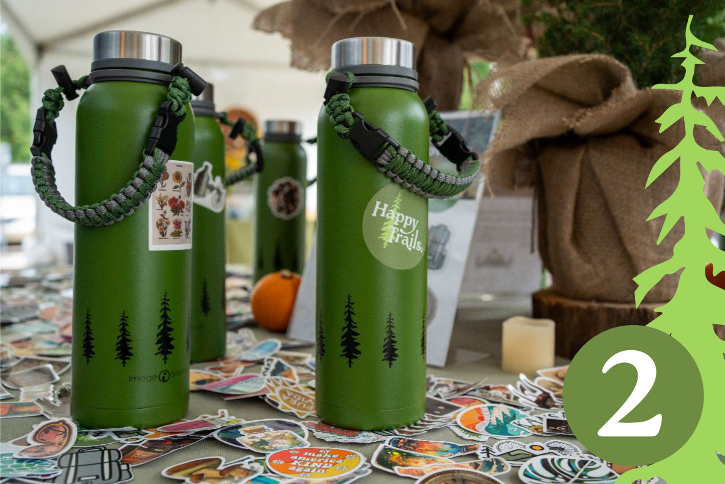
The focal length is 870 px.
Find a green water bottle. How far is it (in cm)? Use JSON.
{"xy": [127, 227], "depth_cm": 61.3}
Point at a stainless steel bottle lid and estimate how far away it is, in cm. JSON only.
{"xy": [133, 57], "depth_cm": 61.4}
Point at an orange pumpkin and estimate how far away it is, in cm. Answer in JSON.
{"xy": [275, 299], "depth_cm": 92.9}
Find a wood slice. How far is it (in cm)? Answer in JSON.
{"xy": [585, 318], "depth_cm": 81.7}
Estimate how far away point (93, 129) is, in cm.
61.4
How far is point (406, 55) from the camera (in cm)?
63.0
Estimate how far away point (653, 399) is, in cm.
52.8
